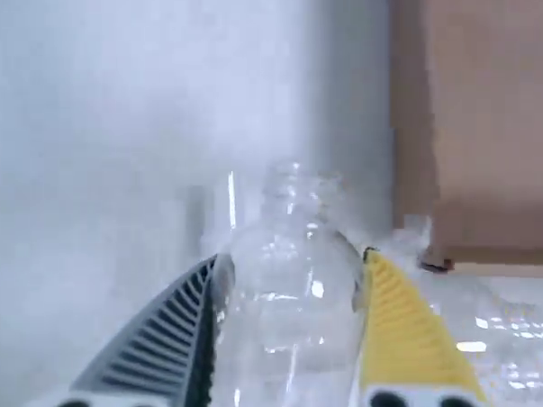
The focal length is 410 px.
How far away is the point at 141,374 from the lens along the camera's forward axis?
0.08 meters

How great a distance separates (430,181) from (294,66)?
9.2 centimetres

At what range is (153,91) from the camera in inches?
8.44

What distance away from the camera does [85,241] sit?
20.6 centimetres

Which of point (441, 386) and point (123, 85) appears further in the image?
point (123, 85)

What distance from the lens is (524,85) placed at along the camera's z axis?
0.21 meters

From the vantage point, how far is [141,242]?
0.677ft

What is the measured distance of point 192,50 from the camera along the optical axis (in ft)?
0.71

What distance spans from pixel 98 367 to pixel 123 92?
166 mm

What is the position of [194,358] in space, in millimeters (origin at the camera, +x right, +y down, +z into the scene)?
(-17, 34, 89)

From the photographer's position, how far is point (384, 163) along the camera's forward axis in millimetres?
208

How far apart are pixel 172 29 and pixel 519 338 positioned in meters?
0.23

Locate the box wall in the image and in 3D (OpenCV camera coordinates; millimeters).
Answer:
(491, 119), at (111, -43, 205)

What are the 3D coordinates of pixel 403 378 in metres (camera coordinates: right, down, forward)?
(0.027, 0.035, 0.082)

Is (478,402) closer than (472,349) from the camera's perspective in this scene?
Yes

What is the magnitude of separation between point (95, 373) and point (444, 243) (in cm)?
16.8

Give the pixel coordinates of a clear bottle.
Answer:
(288, 299)

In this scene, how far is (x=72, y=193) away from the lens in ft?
0.69
